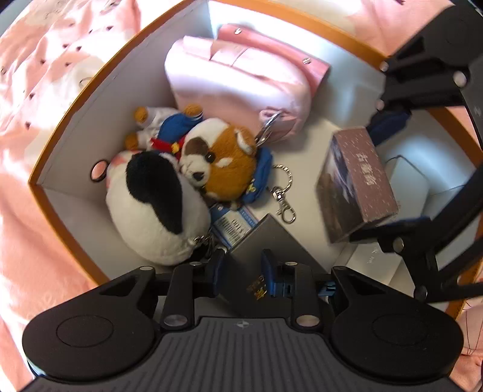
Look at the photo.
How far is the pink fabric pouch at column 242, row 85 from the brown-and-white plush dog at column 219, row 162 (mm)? About 60 millimetres, straight-line.
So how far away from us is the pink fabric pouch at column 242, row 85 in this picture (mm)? Its depth is about 148 millimetres.
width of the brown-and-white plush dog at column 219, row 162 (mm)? Around 57 millimetres, I'd say.
